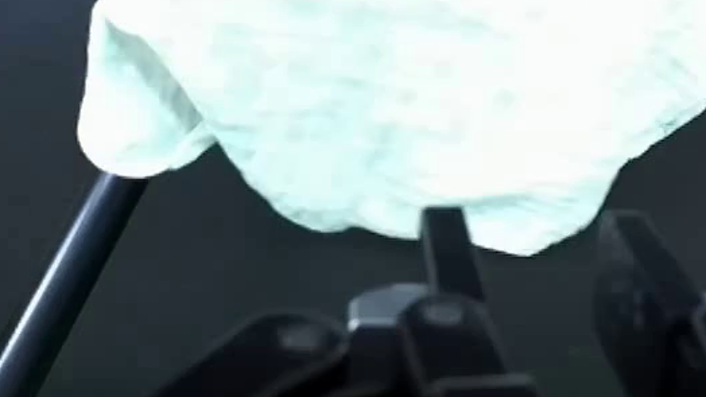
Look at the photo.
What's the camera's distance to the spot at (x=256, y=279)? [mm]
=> 515 millimeters.
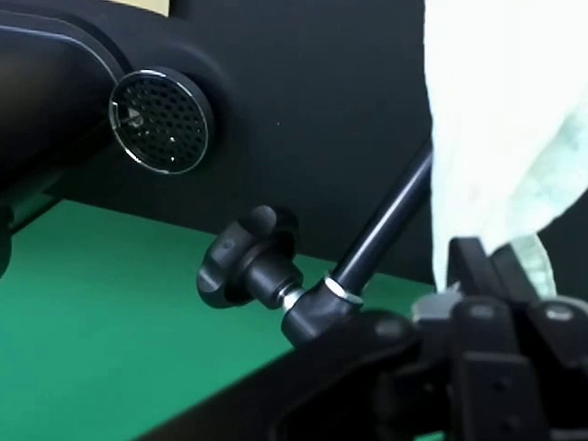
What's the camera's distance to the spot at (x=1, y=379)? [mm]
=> 570 millimeters.
